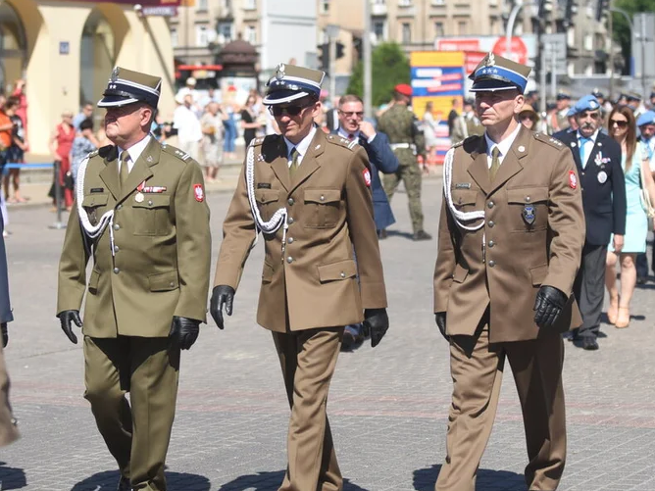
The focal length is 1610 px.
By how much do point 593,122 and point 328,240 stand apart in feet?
19.7

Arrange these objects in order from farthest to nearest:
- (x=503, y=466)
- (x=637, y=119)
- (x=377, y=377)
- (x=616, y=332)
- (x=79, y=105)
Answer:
(x=79, y=105) > (x=637, y=119) > (x=616, y=332) > (x=377, y=377) > (x=503, y=466)

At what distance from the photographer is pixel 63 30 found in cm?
3771

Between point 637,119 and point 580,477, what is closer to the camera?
point 580,477

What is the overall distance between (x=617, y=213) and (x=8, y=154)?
53.0ft

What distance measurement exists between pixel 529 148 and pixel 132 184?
172 centimetres

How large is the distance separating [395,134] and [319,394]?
14.7 m

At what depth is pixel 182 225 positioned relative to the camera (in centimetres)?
688

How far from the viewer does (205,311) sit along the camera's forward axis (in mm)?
7025

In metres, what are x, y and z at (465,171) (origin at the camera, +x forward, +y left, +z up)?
(7.02, -0.60, 0.32)

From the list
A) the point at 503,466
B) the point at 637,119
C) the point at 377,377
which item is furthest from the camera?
the point at 637,119

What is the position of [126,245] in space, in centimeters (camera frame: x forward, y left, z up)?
(690, 86, 0)

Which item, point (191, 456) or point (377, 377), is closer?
point (191, 456)

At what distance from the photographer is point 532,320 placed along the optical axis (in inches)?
269

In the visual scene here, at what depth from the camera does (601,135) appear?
41.2 ft

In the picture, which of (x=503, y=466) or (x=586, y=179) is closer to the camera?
(x=503, y=466)

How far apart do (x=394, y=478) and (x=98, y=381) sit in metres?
1.66

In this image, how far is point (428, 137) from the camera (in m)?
42.0

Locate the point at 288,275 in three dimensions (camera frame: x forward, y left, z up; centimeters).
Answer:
(683, 16, -13)

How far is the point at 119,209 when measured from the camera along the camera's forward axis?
6.92 m

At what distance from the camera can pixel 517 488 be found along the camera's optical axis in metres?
7.56

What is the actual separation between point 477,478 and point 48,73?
1214 inches

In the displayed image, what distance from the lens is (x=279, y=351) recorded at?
22.7 feet
